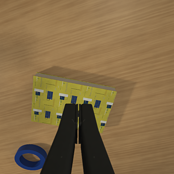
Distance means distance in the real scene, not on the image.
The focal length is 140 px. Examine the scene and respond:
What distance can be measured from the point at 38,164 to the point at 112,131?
0.993 ft

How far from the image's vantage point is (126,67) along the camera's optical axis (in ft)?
1.247

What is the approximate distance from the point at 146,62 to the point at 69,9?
0.228 metres

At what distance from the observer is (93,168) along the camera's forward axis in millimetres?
67

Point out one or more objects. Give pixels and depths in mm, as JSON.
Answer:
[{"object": "book", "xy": [69, 91], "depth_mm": 382}]

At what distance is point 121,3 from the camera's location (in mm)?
314

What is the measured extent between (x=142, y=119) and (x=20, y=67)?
395 millimetres

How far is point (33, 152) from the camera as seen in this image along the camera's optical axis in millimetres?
488

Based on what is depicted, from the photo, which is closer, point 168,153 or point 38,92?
point 38,92

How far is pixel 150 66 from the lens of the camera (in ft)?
1.242

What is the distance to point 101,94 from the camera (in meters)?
0.387

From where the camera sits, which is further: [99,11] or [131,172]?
[131,172]

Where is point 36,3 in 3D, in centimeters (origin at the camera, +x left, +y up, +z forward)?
(11.2, 18.4, 31.1)

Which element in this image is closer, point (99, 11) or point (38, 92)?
point (99, 11)

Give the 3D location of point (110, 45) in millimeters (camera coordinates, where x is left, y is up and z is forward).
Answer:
(-57, 102, 354)

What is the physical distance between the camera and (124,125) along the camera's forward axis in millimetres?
467

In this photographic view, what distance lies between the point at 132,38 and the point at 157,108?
0.226 m

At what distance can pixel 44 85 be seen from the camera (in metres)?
0.373
